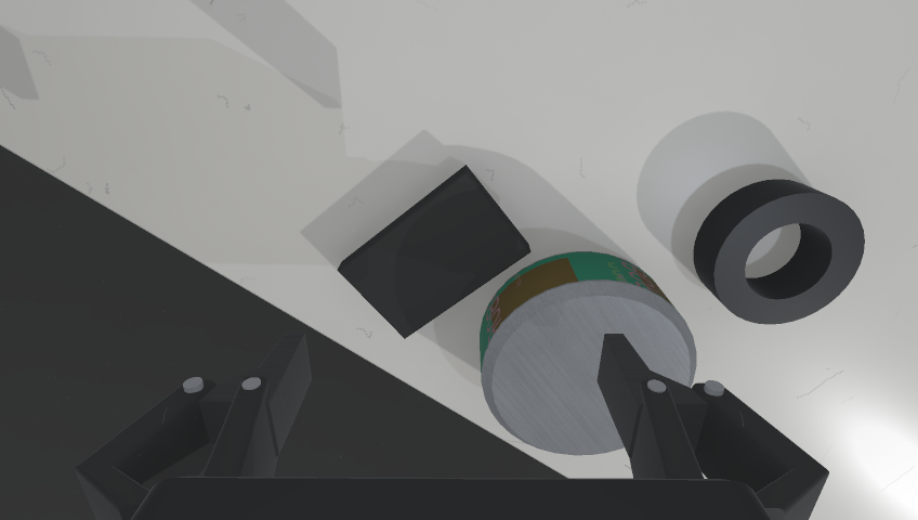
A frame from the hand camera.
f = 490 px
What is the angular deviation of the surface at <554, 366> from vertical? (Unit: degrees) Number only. 90
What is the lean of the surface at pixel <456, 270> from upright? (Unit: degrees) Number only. 90
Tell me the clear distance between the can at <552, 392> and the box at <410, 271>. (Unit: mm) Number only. 6
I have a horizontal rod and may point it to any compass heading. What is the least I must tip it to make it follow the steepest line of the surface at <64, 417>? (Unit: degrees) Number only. 90
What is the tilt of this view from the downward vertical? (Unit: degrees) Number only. 24
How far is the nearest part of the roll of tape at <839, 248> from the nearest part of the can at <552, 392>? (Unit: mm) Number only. 17
